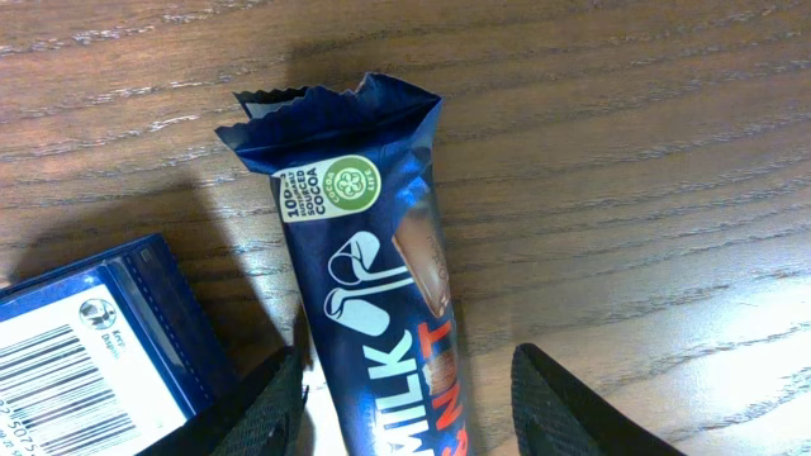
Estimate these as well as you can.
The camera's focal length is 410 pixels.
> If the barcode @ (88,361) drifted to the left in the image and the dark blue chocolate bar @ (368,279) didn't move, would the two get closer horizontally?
no
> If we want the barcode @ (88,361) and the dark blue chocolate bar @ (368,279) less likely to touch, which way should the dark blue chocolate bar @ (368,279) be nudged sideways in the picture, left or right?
right
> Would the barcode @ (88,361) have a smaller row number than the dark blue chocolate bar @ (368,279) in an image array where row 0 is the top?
no
